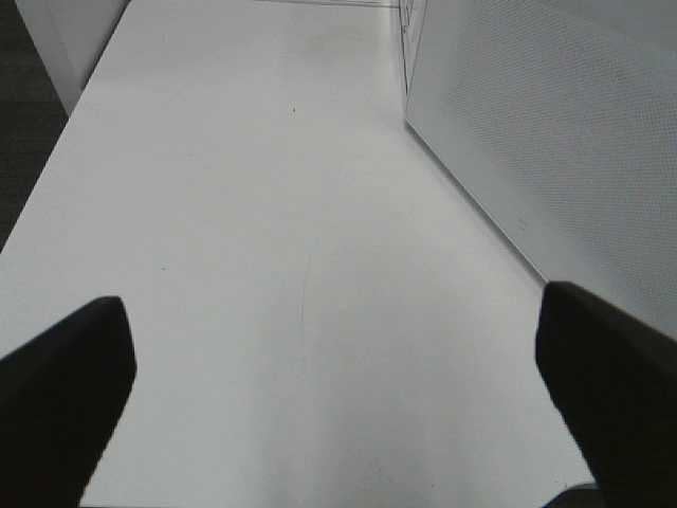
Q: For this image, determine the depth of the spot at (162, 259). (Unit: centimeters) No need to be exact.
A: 44 cm or so.
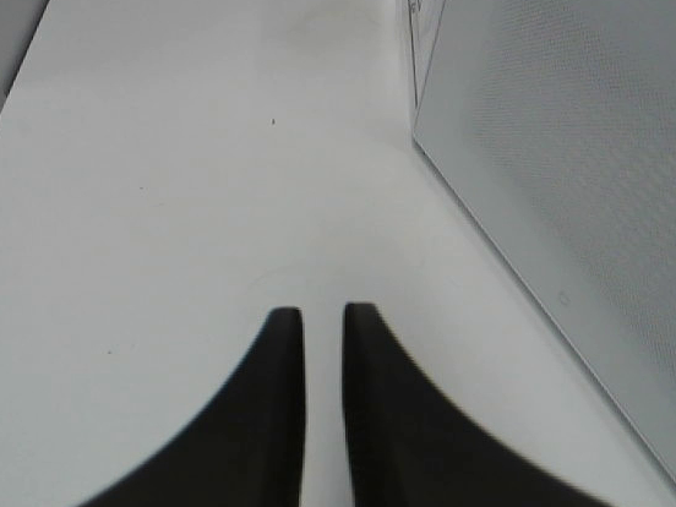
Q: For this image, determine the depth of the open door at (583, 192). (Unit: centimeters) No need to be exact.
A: 35 cm or so.
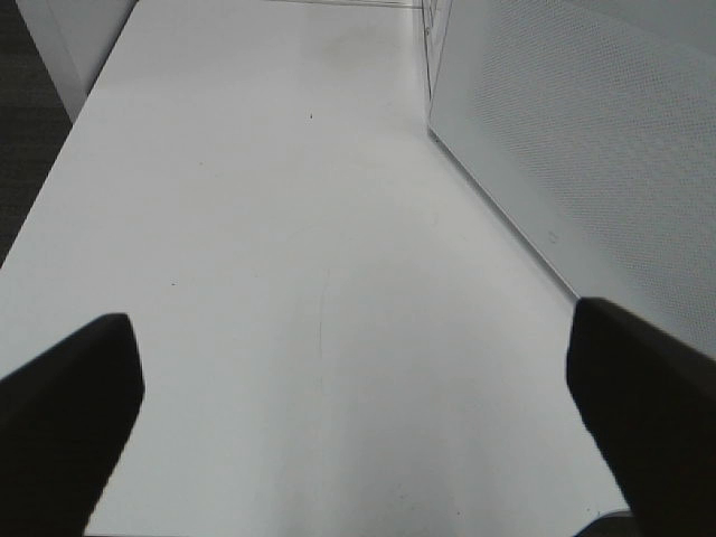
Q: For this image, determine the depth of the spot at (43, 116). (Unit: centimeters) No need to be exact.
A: 161 cm or so.
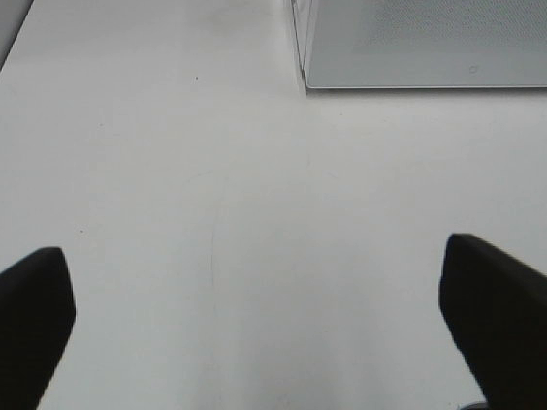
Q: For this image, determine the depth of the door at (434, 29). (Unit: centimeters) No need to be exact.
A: 48 cm or so.
